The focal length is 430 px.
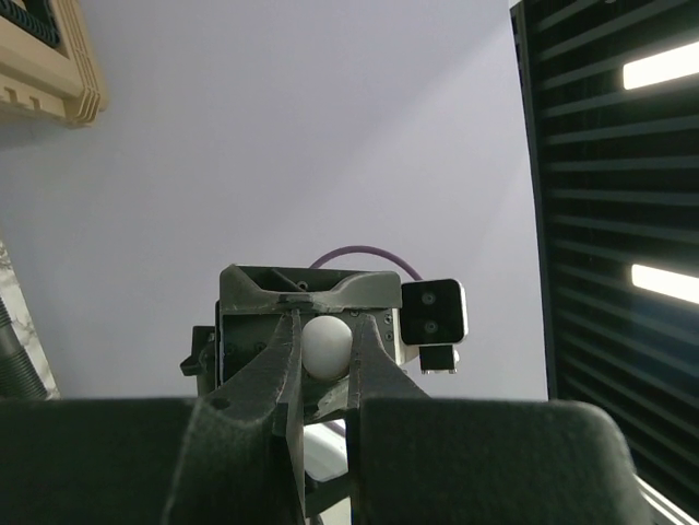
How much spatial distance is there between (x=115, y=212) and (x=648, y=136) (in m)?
2.207

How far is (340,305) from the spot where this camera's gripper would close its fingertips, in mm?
46

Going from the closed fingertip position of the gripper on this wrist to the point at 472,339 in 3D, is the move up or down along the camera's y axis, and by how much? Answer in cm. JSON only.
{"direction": "down", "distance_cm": 13.0}

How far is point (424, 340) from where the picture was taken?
0.906 feet

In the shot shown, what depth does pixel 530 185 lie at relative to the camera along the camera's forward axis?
854 mm

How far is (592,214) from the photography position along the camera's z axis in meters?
2.357

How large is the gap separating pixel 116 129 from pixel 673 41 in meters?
2.144

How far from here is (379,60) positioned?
76.7 centimetres

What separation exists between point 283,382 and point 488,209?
32.42 inches

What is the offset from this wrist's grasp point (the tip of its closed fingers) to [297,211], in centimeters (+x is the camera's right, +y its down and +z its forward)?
(-9.5, -12.1, 63.7)

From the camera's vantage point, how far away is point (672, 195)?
6.182ft

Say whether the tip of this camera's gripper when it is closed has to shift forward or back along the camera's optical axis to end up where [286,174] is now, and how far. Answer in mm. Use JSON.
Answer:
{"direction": "forward", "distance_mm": 622}

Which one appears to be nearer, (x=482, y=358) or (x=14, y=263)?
(x=14, y=263)

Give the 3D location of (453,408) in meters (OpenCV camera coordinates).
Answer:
(0.008, 0.011, 0.033)

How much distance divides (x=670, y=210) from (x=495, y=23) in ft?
5.447

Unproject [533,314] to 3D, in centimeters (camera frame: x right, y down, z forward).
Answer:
(38.1, 9.8, 90.1)

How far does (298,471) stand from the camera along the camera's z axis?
94 mm

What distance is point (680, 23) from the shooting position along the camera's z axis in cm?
173.5

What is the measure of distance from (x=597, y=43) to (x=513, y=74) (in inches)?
67.92

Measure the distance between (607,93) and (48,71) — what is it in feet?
7.734

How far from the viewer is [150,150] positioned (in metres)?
0.723

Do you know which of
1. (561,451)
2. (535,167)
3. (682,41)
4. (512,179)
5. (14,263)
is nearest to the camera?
(561,451)

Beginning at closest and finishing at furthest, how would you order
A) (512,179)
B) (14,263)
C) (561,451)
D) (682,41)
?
(561,451) → (14,263) → (512,179) → (682,41)

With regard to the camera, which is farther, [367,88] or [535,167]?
[535,167]

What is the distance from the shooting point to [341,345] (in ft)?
0.474

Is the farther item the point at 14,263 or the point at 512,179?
the point at 512,179

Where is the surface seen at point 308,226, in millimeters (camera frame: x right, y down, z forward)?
(-83, -75, 794)
